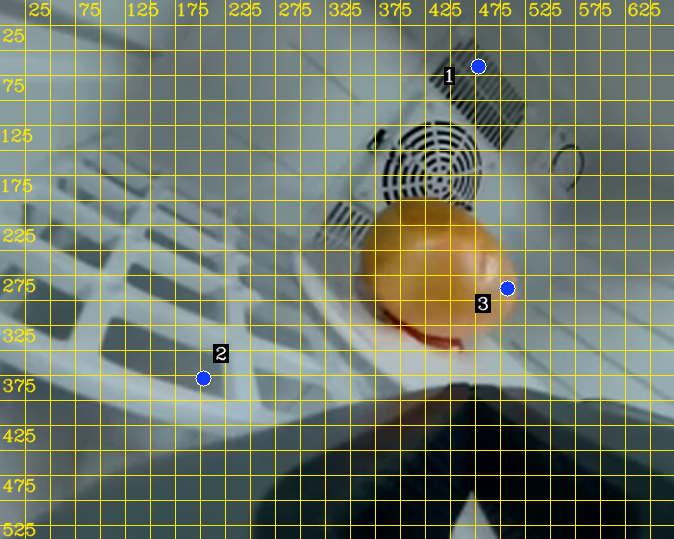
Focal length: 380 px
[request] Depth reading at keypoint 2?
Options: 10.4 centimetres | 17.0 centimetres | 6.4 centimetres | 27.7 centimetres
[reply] 27.7 centimetres
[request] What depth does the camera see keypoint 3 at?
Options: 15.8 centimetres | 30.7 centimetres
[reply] 15.8 centimetres
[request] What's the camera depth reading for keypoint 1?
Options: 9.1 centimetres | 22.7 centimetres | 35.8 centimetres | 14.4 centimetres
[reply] 22.7 centimetres
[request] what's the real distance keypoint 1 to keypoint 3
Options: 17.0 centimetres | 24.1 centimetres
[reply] 17.0 centimetres
